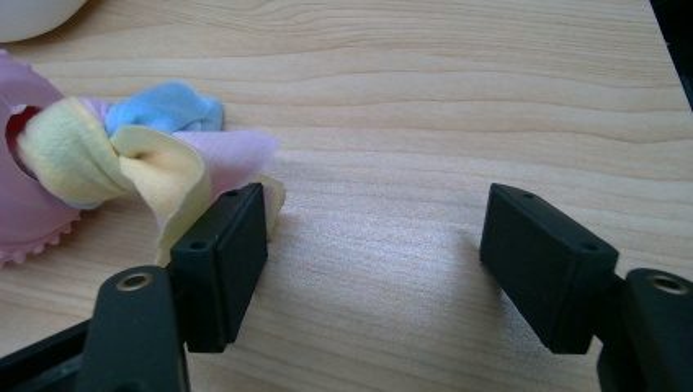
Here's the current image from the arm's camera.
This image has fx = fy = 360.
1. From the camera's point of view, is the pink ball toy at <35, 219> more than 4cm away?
yes
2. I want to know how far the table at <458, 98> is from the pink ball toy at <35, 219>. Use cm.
13.6cm
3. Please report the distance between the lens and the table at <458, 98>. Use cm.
13.5cm
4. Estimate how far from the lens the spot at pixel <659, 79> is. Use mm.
139mm
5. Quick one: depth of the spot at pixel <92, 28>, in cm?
15.5cm
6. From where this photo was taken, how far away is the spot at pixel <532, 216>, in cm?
7.5cm
